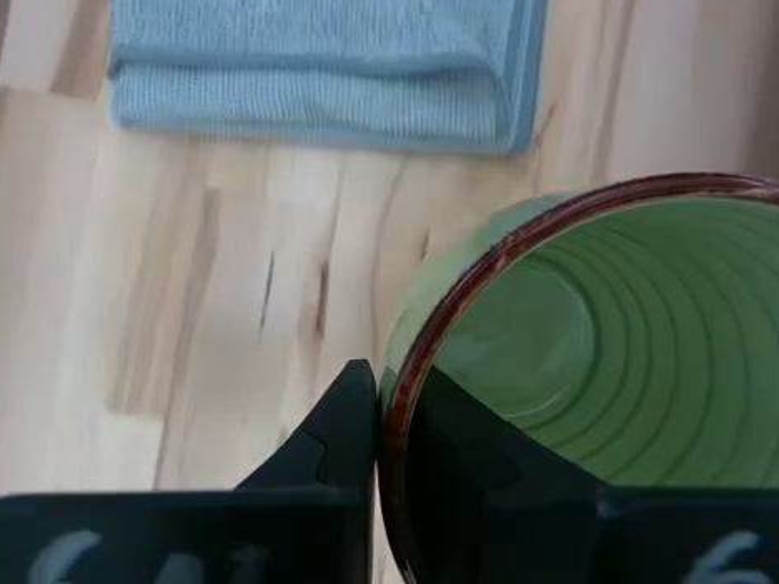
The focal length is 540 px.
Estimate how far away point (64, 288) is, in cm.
20.7
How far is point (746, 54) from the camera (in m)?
0.206
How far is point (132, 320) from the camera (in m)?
0.207
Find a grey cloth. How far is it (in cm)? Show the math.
Position in the image: (338, 65)
Endpoints: (110, 69), (538, 69)
Span in the image = 538 - 110 = 428 px
Real span ~ 15.5 cm
Distance from the camera = focal length * real span / span in the image = 540 * 15.5 / 428 = 19.6 cm
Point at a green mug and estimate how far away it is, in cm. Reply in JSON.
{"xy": [638, 315], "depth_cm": 13.4}
